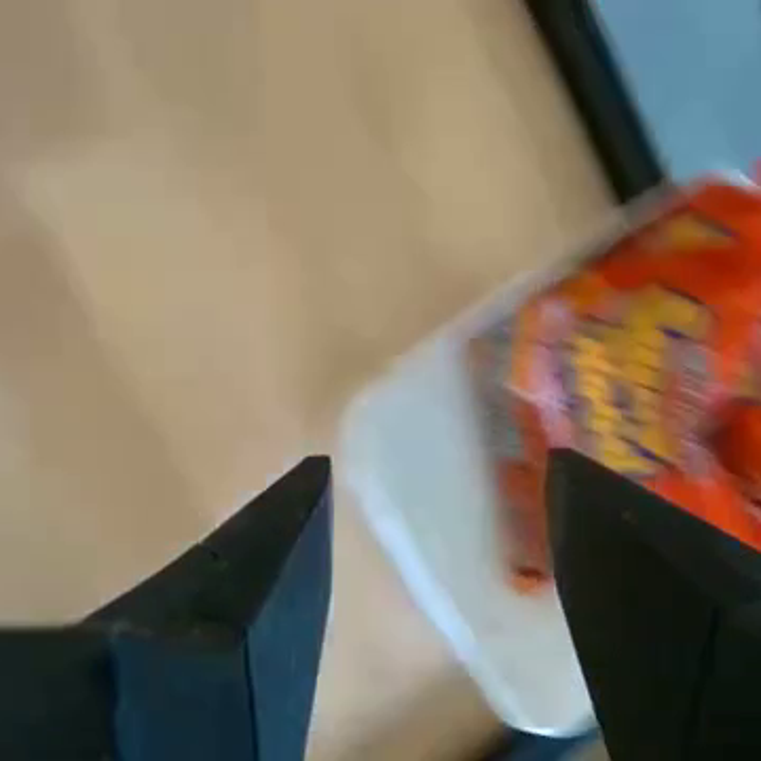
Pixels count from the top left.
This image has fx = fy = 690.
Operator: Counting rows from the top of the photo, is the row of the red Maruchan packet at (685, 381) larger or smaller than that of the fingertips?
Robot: Smaller
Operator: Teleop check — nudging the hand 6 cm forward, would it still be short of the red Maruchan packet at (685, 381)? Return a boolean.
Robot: True
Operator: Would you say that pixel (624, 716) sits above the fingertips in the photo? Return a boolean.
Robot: False
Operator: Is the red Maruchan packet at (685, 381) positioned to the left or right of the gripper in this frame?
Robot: right
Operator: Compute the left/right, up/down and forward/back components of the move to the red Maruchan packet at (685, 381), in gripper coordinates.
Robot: Right: 9.9 cm; down: 2.8 cm; forward: 12.6 cm
